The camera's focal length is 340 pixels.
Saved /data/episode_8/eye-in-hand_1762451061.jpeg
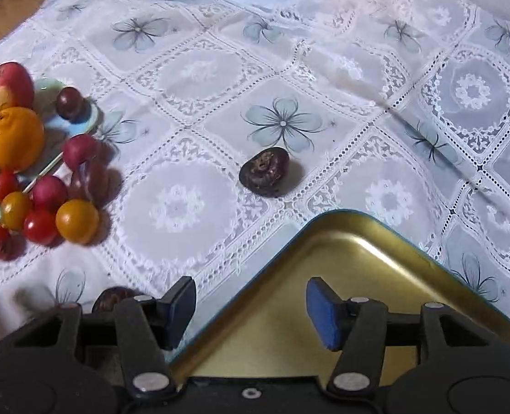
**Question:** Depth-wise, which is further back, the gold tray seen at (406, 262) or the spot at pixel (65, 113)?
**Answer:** Looks like the spot at pixel (65, 113).

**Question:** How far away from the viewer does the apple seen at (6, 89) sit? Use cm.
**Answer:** Around 27.0 cm.

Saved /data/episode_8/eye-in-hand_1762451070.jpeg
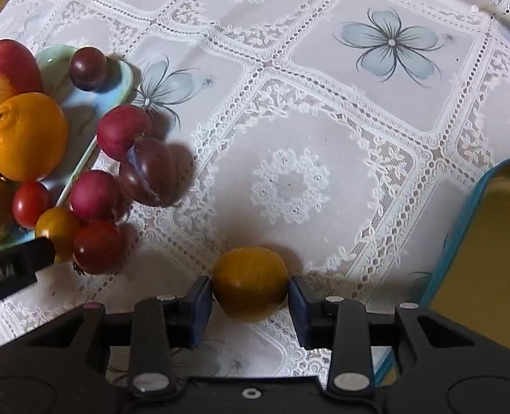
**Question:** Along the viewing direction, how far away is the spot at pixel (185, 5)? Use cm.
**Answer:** It's 25.1 cm away.

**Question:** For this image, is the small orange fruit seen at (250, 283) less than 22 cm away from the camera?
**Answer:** yes

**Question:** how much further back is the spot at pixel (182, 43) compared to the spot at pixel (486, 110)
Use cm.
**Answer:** My estimate is 5.1 cm.

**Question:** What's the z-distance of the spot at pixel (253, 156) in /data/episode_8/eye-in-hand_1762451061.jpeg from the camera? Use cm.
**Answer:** Roughly 29.7 cm.

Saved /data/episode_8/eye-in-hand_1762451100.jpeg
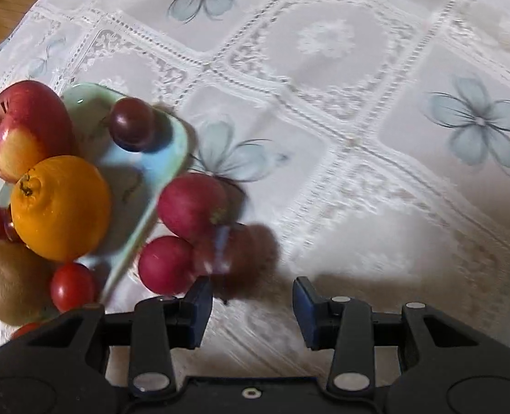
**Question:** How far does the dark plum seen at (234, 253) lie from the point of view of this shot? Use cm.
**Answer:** The camera is 16.8 cm from the dark plum seen at (234, 253).

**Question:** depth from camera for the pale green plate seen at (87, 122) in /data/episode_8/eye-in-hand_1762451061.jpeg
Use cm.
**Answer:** Close to 32.9 cm.

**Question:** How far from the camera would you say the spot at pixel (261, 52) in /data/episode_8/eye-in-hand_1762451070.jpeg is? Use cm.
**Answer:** The camera is 22.0 cm from the spot at pixel (261, 52) in /data/episode_8/eye-in-hand_1762451070.jpeg.

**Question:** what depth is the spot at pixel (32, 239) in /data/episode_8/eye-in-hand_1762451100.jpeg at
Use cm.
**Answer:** I'd estimate 16.6 cm.

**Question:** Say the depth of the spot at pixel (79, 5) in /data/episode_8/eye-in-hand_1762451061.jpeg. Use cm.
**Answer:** 47.5 cm or so.

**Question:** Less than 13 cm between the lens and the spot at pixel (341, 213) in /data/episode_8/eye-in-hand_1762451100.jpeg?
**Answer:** no

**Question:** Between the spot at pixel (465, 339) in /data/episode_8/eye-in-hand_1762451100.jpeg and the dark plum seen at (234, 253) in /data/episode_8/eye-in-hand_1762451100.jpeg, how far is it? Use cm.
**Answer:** 11.8 cm or so.

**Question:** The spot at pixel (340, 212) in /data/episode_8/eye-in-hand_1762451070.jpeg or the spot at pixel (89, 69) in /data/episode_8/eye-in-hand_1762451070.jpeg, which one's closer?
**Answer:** The spot at pixel (340, 212) in /data/episode_8/eye-in-hand_1762451070.jpeg is nearer.

